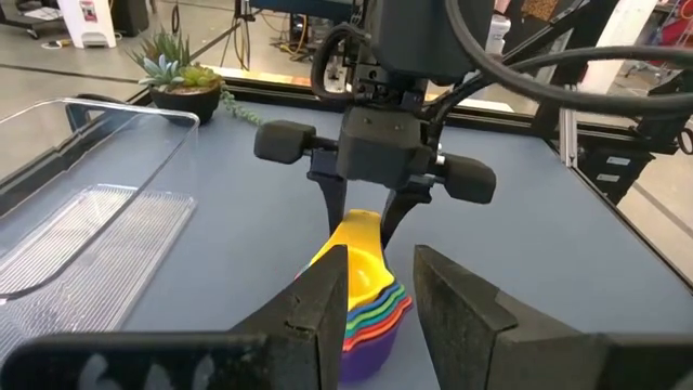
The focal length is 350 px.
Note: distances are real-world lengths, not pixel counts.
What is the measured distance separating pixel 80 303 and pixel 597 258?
52.7cm

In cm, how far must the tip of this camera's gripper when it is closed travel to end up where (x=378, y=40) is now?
12.7

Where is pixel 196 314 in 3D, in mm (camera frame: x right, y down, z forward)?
(-128, 97, 291)

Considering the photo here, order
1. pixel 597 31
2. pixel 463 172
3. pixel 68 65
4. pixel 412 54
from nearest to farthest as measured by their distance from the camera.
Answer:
1. pixel 412 54
2. pixel 463 172
3. pixel 597 31
4. pixel 68 65

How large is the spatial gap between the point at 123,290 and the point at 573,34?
0.73m

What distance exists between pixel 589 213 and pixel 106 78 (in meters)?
3.37

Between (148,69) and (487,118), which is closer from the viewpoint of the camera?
(148,69)

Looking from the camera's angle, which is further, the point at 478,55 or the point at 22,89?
the point at 22,89

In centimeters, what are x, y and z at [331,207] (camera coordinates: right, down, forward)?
(-1.5, 0.8, 29.6)

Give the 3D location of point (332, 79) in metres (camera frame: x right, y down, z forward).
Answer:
(-0.034, -0.245, 0.724)

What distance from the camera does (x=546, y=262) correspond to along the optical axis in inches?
15.51

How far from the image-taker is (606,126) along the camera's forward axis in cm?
71.9

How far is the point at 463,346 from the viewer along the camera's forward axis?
2.75 inches

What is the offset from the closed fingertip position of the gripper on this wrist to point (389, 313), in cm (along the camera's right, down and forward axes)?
(1.6, 5.7, 12.0)

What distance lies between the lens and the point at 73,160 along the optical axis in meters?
0.43

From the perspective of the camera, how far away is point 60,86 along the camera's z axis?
256.2cm

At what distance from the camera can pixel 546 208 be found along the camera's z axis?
0.48 metres

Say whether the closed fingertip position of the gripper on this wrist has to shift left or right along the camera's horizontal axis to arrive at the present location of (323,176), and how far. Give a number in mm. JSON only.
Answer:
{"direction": "left", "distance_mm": 31}

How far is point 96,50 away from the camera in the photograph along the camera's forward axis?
323.2 centimetres

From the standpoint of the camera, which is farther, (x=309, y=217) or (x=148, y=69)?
(x=148, y=69)

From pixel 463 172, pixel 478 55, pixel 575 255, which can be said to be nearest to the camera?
pixel 478 55

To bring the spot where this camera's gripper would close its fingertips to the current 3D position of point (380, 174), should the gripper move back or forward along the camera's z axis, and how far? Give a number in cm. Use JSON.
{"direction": "forward", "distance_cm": 10.9}

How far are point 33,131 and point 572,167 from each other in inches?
29.40

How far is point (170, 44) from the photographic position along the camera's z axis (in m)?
0.50

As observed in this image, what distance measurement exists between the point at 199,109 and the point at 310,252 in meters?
0.31

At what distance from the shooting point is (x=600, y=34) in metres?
0.58

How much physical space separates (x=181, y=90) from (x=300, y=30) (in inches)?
133.93
